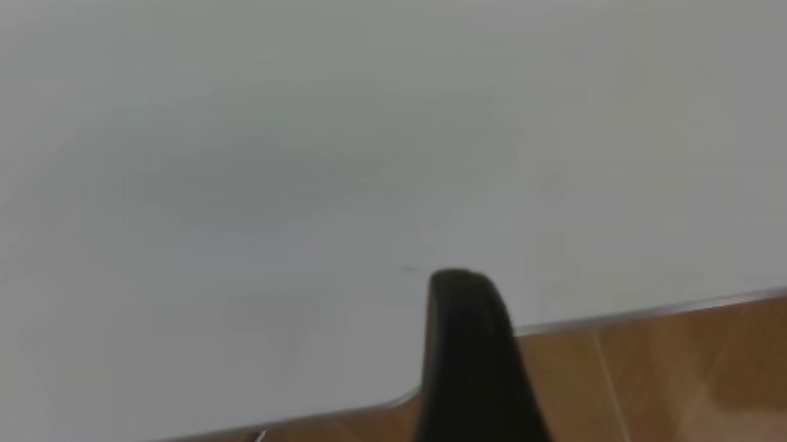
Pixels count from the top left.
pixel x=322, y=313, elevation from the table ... 0mm.
